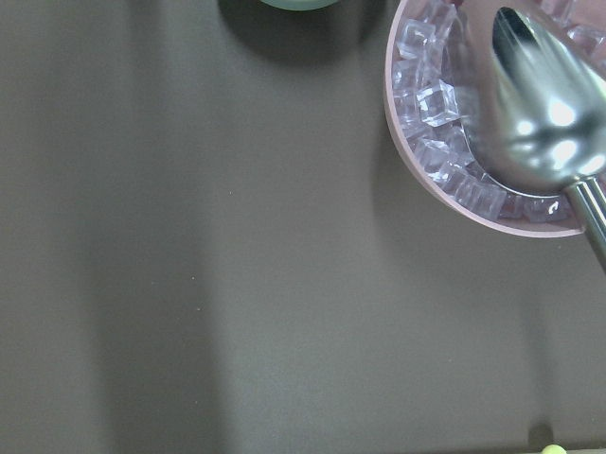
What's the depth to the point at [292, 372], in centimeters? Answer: roughly 36.1 cm
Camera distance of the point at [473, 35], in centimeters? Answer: roughly 30.4 cm
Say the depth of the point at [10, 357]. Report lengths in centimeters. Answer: roughly 34.9 cm
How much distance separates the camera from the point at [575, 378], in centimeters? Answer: roughly 37.3 cm
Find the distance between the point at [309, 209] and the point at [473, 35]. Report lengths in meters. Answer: roughly 0.174 m
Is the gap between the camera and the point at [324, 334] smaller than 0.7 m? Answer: yes
